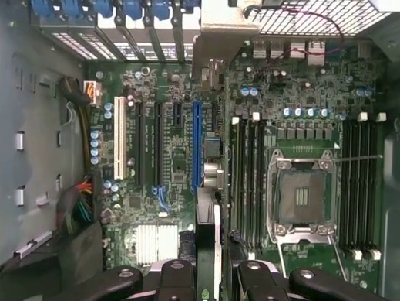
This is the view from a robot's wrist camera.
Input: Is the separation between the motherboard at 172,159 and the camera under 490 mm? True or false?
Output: True
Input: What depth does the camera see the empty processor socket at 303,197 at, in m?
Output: 0.333 m
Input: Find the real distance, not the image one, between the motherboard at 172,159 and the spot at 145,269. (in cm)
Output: 12.2 cm
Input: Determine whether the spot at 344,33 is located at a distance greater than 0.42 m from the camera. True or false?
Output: False
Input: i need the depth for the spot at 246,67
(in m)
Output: 0.324 m
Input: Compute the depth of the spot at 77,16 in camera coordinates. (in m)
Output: 0.208 m
